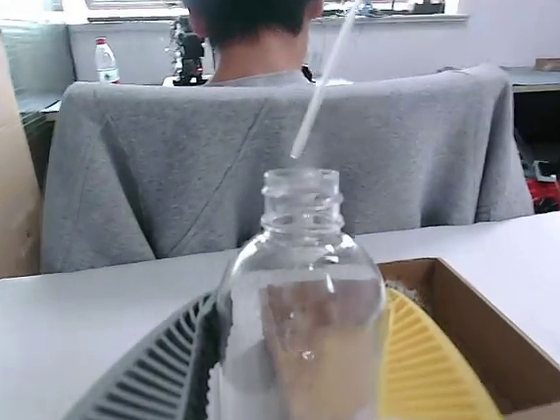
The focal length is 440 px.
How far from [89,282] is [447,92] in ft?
1.422

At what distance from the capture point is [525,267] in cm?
46.6

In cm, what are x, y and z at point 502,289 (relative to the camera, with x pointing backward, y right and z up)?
(-43.4, 21.7, -7.8)

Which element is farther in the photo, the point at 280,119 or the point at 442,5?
the point at 442,5

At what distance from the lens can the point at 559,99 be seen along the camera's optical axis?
1895 mm

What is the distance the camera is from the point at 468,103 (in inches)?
19.97

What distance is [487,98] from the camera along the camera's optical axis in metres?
0.506

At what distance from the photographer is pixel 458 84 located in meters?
0.497

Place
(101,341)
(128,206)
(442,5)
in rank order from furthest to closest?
(442,5) → (128,206) → (101,341)

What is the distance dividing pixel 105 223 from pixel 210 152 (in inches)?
5.55

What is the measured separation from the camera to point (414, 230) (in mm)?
565

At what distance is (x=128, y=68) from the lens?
236.9 cm

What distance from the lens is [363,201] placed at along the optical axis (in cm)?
51.7

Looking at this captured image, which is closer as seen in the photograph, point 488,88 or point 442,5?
point 488,88

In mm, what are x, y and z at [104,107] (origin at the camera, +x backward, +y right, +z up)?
(-451, -179, 104)

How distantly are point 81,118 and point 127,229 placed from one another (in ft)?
0.417

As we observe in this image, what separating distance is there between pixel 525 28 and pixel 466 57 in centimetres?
33.9

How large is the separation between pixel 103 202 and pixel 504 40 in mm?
2582

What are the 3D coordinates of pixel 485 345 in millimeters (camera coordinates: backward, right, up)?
(-328, 152, -100)

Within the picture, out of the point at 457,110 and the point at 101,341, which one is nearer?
the point at 101,341

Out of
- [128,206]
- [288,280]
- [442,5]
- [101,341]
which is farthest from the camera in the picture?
[442,5]

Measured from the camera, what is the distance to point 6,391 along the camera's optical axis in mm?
315
